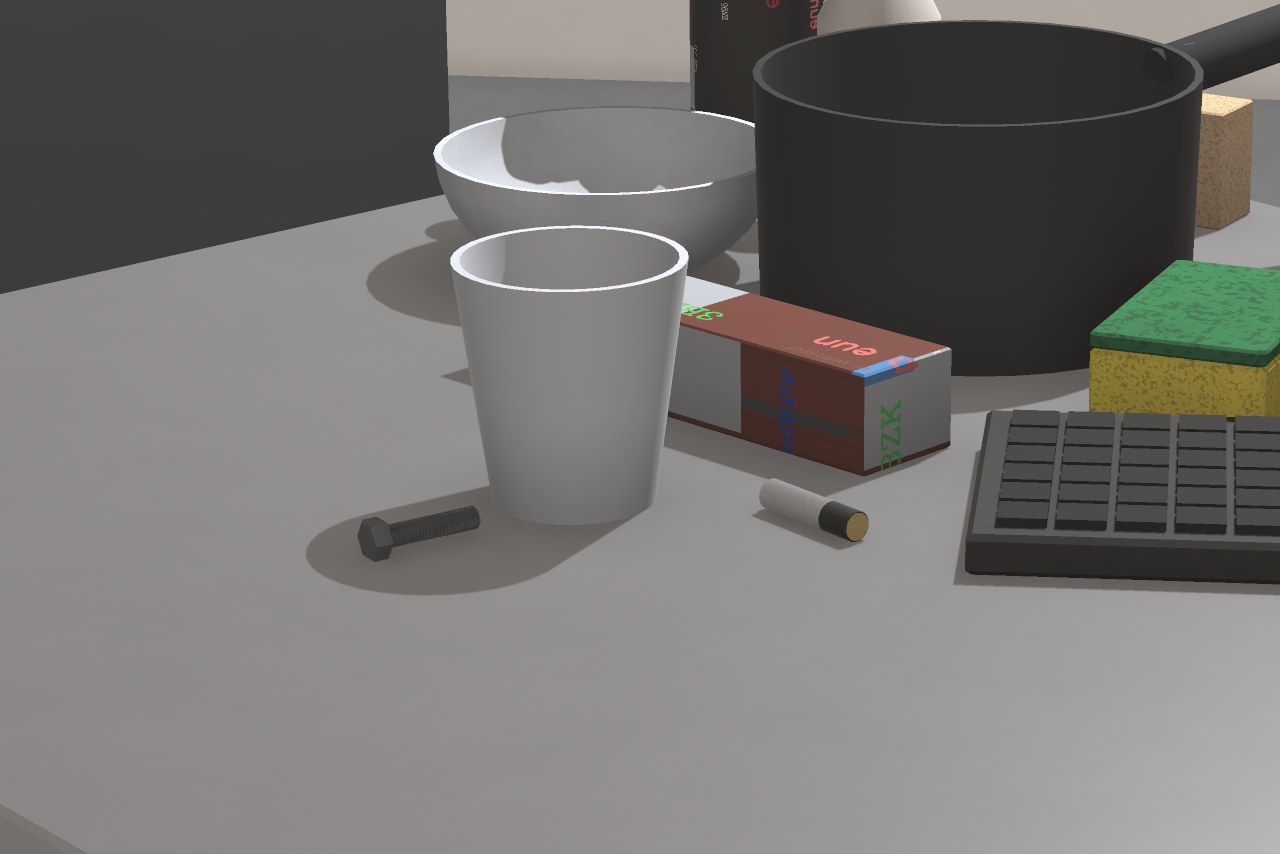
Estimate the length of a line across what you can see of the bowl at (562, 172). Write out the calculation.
Real span ≈ 13.2 cm
Opposite edges: (433, 154), (756, 200)
Apparent span = √((756 − 433)² + (200 − 154)²) = 326 px
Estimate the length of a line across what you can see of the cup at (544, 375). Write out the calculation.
Real span ≈ 6.7 cm
Opposite edges: (470, 375), (672, 375)
Apparent span = 672 − 470 = 202 px
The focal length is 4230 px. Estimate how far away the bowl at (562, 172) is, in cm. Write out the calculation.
Depth = focal length × real span / apparent span = 4230 × 13.2 / 326 = 171.3 cm
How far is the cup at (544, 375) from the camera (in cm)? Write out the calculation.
Depth = focal length × real span / apparent span = 4230 × 6.7 / 202 = 140.3 cm
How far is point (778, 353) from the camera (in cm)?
146.2
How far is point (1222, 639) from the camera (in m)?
1.298
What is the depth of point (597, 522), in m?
1.406
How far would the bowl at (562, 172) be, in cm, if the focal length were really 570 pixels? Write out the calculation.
Depth = focal length × real span / apparent span = 570 × 13.2 / 326 = 23.1 cm
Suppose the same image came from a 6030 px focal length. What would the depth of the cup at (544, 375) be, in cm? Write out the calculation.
Depth = focal length × real span / apparent span = 6030 × 6.7 / 202 = 200.0 cm
